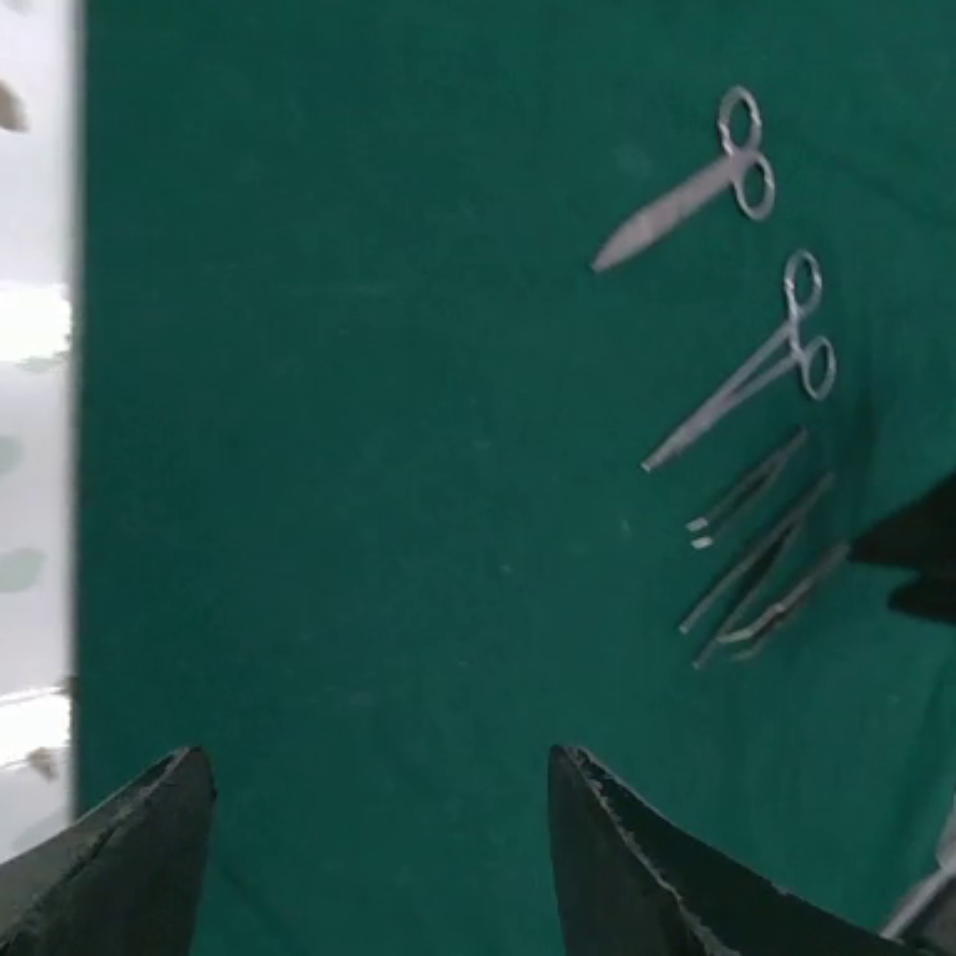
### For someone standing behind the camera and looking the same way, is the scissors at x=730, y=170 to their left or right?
right

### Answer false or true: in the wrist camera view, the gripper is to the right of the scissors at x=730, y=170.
false

